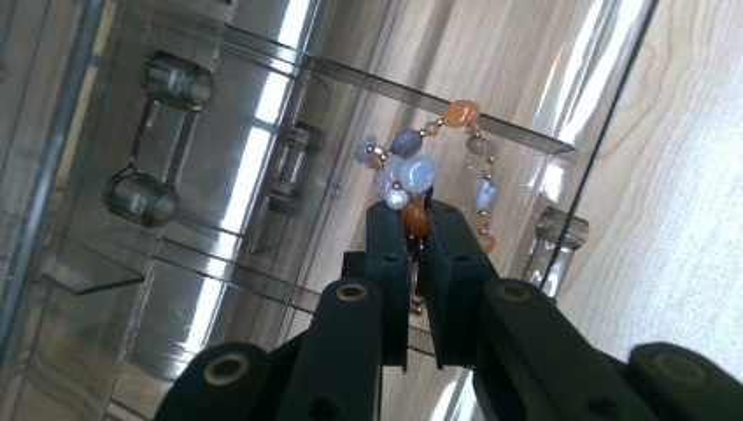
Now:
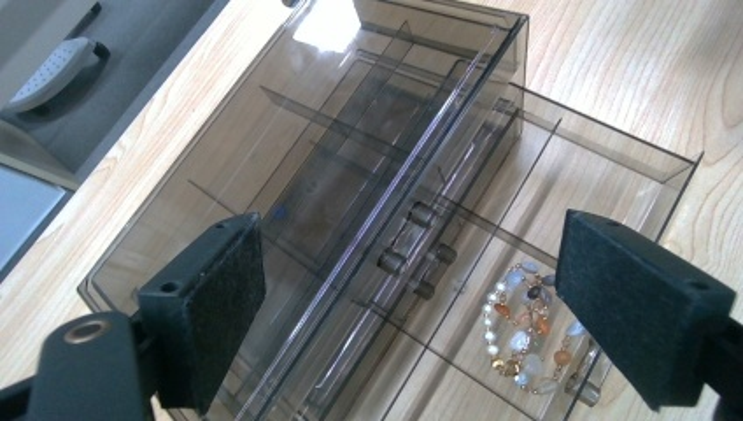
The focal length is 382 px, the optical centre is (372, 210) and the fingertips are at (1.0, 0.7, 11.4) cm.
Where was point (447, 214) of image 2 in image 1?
[300, 73]
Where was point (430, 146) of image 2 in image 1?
out of view
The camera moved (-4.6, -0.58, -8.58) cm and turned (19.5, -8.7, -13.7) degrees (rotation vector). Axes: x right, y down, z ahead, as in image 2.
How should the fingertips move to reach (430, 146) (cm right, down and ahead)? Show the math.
In image 1: out of view, so can't triangulate
Estimated depth: about 16.5 cm
Right of the camera = (x - centre x) * depth / focal length = (430 - 372) * 16.5 / 382 = 2.5 cm
Down from the camera = (y - centre y) * depth / focal length = (146 - 210) * 16.5 / 382 = -2.8 cm
Offset = (right, down, depth) - fingertips = (2.5, -2.8, 16.5) - (1.0, 0.7, 11.4) = (1.5, -3.5, 5.1) cm
Between the fingers? no
